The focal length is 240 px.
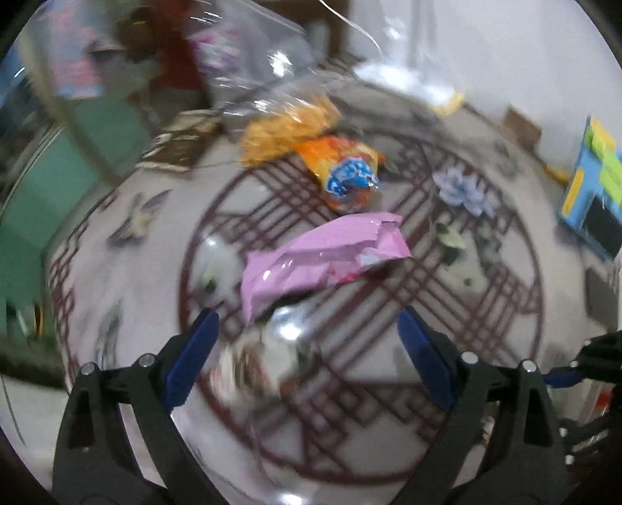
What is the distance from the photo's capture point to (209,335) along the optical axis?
0.329 ft

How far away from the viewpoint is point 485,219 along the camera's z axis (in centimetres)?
23.6

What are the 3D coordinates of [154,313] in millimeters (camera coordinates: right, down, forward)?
(-169, 77, 214)

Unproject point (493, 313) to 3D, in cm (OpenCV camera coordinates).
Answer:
(18.9, 7.2, 18.5)

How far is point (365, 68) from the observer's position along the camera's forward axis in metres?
0.394

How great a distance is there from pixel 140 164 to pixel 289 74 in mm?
278

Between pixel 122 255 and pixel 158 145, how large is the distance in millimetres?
186

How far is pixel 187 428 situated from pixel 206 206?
0.834ft

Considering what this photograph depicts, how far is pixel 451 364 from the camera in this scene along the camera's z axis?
0.065 metres

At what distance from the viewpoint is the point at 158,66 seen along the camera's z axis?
513 millimetres

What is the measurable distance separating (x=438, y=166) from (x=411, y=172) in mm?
48

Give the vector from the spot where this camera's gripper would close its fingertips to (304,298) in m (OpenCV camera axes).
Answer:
(-0.005, 0.015, 0.083)

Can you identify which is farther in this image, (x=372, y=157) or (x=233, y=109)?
(x=233, y=109)

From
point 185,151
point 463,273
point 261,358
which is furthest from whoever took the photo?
point 185,151

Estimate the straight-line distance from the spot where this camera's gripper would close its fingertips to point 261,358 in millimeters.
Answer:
49

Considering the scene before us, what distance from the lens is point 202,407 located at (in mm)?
168

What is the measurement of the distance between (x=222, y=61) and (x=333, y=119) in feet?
0.578

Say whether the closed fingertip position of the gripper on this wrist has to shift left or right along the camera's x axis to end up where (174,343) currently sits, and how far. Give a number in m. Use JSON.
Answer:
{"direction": "left", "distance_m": 0.054}

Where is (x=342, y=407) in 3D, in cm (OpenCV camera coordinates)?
(2.7, 13.7, 16.5)

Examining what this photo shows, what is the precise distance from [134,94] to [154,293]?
0.780 metres

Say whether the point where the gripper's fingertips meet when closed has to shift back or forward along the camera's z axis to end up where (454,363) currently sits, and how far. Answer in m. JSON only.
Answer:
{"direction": "back", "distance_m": 0.065}

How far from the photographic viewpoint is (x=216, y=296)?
220mm

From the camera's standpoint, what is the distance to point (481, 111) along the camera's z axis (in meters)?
0.354

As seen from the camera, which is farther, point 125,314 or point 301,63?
point 301,63

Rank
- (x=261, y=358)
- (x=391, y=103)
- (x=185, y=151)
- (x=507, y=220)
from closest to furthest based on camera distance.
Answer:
(x=261, y=358), (x=507, y=220), (x=185, y=151), (x=391, y=103)

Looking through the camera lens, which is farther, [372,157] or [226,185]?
[226,185]

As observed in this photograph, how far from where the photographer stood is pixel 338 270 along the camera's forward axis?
0.204 meters
